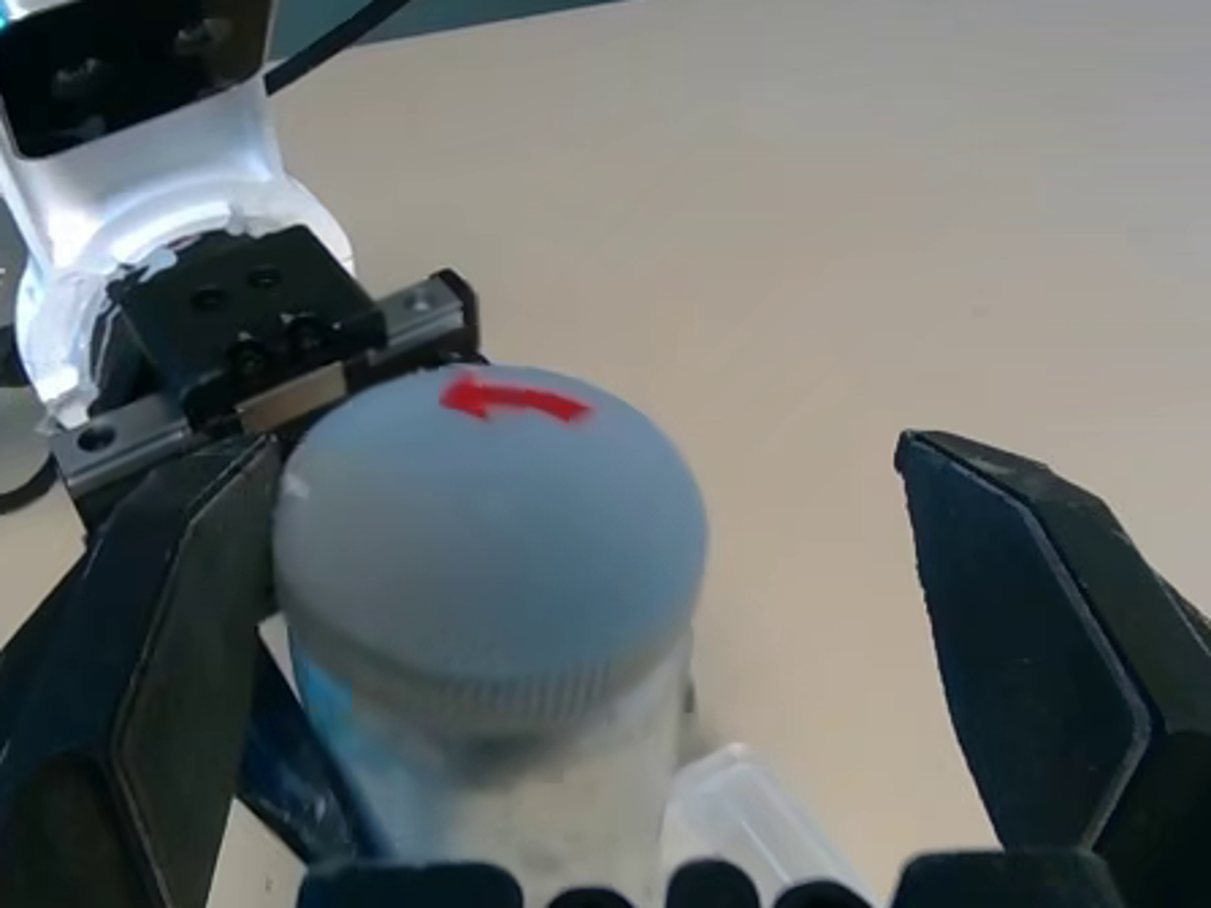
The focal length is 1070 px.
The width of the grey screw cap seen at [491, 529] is 5.2 cm.
